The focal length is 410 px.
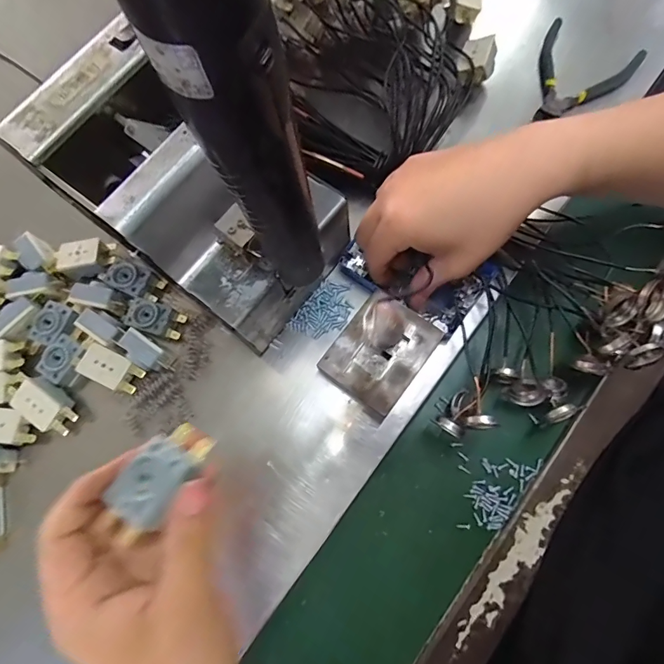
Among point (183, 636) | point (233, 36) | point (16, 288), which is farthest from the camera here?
point (16, 288)

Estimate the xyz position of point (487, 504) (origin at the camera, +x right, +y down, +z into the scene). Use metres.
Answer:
(0.121, 0.135, 0.322)

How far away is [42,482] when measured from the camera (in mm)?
354

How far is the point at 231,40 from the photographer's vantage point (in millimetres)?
116

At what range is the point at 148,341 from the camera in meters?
0.334

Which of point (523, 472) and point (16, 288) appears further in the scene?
point (16, 288)

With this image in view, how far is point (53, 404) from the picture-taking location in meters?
0.335

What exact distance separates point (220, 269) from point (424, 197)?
14.4 cm

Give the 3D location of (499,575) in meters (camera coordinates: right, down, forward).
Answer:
(0.124, 0.181, 0.308)

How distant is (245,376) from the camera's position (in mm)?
349

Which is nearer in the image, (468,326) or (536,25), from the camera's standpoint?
(468,326)

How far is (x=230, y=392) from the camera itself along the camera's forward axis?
34.5 cm

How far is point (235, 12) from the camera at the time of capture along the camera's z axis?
0.363ft

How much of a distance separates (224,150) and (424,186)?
0.158m

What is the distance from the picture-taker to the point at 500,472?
32.8 centimetres

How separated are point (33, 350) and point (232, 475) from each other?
0.715ft

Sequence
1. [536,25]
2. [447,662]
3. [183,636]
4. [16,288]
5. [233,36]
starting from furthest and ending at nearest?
[536,25], [16,288], [447,662], [183,636], [233,36]

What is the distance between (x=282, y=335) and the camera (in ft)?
1.147

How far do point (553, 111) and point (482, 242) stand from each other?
0.205 metres

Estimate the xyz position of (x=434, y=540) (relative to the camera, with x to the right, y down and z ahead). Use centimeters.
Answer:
(8.0, 16.3, 32.3)

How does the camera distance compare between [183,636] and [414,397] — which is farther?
[414,397]

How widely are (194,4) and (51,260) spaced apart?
33.7 cm

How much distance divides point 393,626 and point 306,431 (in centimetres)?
16.7
